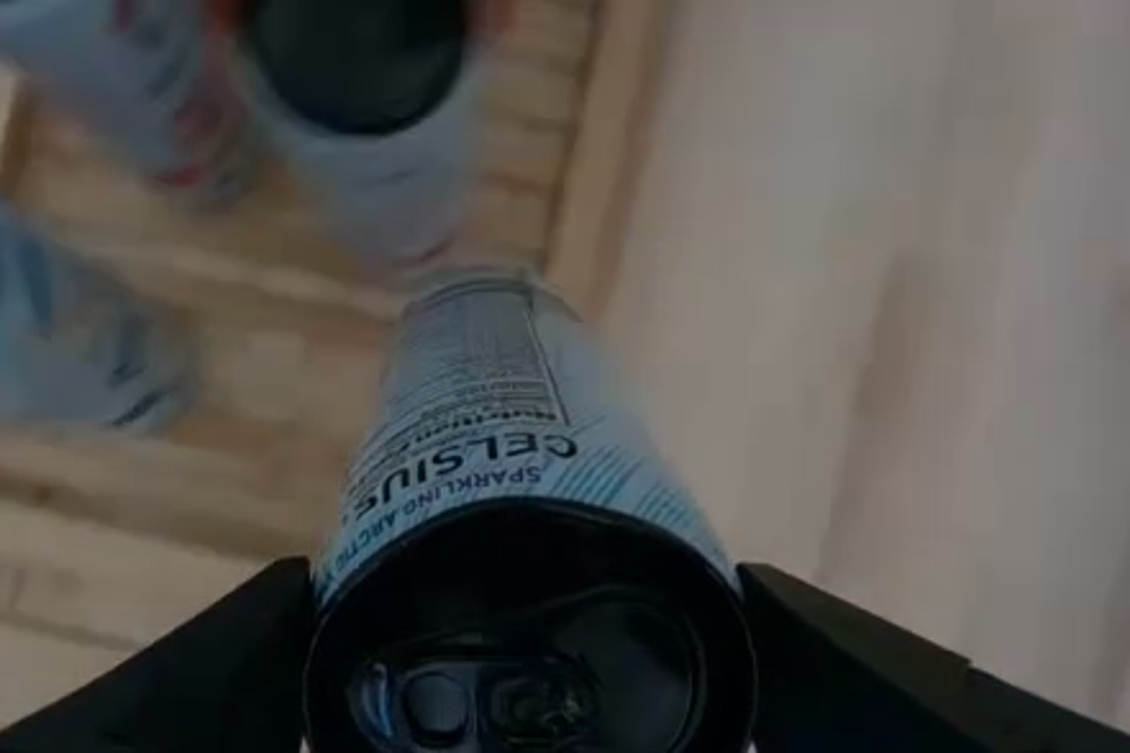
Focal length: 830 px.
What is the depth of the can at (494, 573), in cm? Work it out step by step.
Physical size: about 4.9 cm
Edges: (320, 556), (738, 597)
Size in the image = sqrt((738 - 320)^2 + (597 - 556)^2) = 420 px
Distance from the camera = focal length * physical size / size in the image = 830 * 4.9 / 420 = 9.7 cm
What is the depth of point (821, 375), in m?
0.346
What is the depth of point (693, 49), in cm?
34.7
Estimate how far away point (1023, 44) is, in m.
0.348
